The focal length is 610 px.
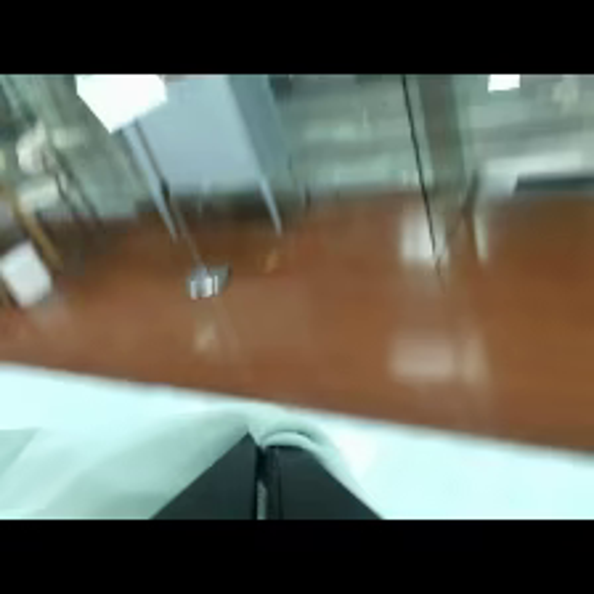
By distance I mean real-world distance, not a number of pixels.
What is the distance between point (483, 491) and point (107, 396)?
746mm

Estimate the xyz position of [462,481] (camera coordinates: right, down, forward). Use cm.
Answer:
(27.5, 20.2, 81.8)

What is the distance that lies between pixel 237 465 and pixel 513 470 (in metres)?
0.75

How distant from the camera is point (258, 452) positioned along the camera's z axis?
0.18 meters

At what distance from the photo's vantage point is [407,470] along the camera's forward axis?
86.0 centimetres

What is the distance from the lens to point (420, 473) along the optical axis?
84.9 centimetres

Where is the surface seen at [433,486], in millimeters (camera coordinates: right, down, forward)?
(238, 211, 826)

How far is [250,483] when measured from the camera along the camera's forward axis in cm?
15.4

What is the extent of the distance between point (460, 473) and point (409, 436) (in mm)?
100

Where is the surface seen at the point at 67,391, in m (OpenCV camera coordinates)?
(-0.405, 0.128, 1.294)

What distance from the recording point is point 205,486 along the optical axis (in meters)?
0.15

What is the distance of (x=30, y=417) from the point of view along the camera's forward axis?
4.131 ft

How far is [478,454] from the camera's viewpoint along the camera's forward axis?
2.771ft

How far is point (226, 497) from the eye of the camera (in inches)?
5.59

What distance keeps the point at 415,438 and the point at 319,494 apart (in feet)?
2.62

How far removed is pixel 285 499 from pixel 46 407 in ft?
4.00

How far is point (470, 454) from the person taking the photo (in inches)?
33.42

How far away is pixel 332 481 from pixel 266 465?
0.03 metres
